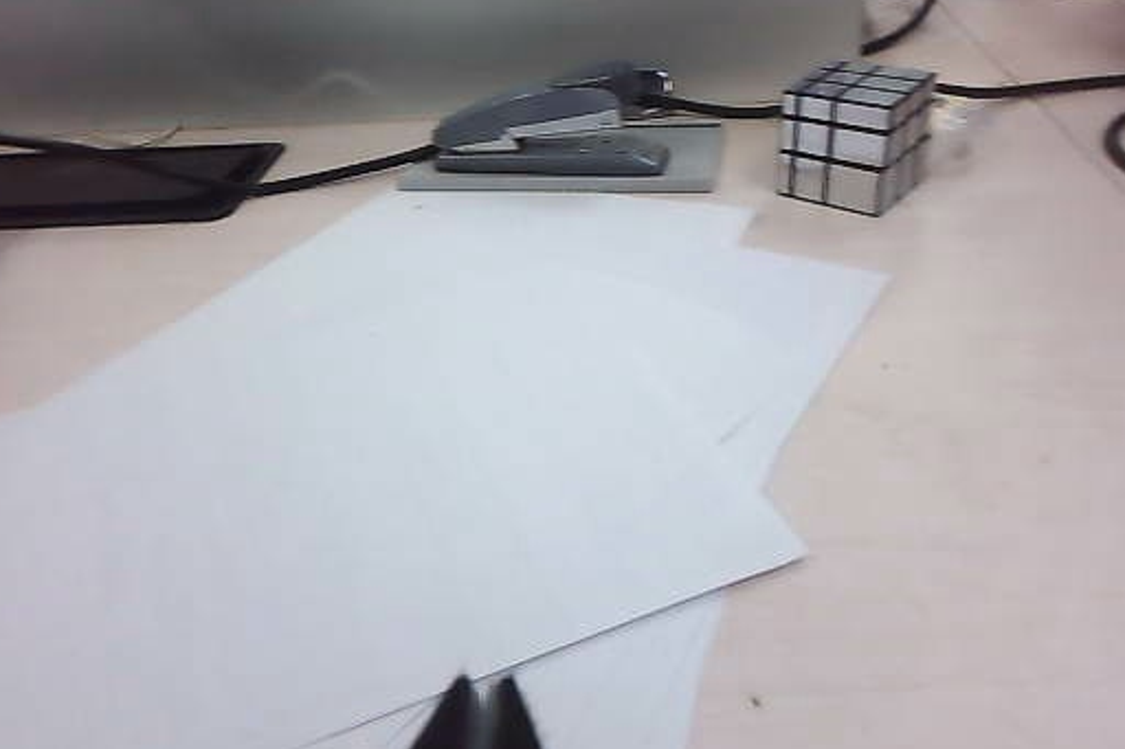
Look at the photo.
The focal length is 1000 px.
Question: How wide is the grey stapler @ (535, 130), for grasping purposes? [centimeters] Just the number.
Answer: 4.8

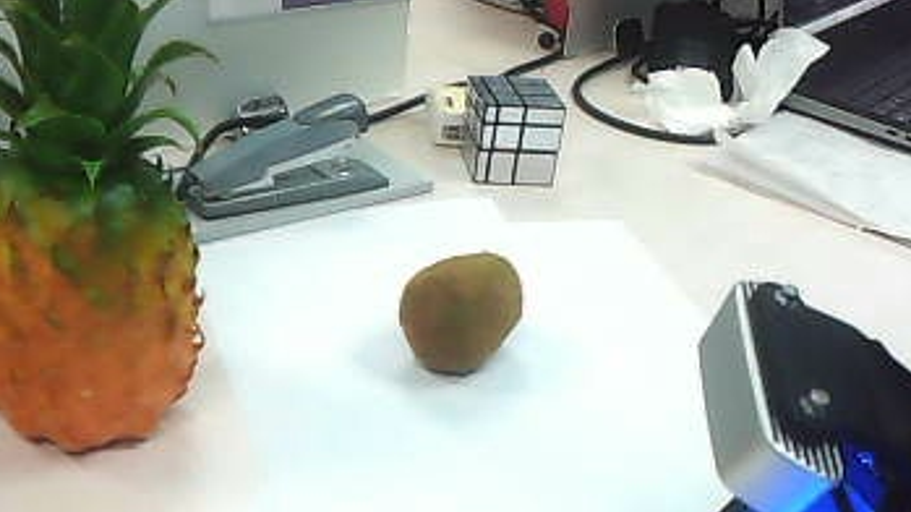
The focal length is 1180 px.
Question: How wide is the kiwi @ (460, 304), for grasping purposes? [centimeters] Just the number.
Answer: 6.5

